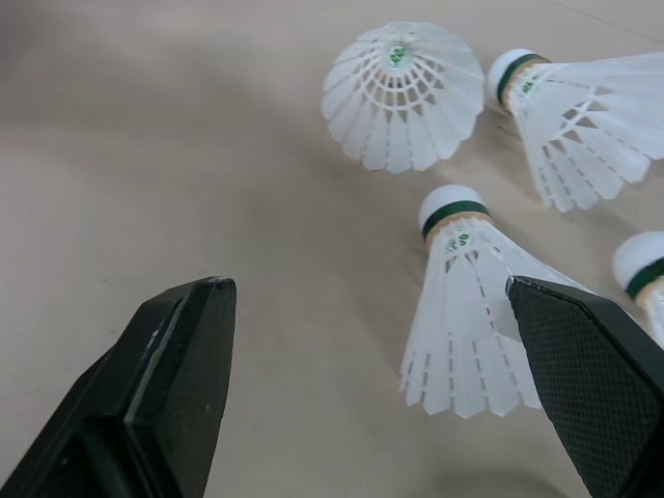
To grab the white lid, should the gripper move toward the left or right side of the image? right
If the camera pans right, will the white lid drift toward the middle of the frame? yes
